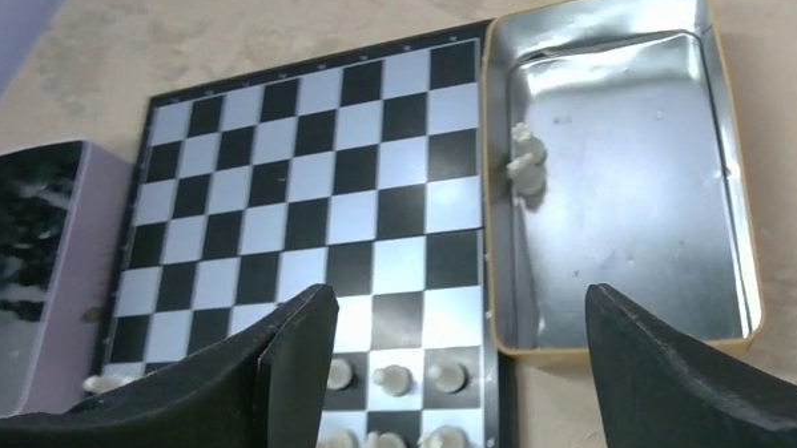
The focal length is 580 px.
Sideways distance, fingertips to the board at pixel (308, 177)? Left by 9.8 cm.
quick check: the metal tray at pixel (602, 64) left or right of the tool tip Right.
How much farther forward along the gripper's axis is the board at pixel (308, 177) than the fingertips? About 17.7 cm.
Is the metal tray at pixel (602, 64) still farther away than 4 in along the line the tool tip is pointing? Yes.
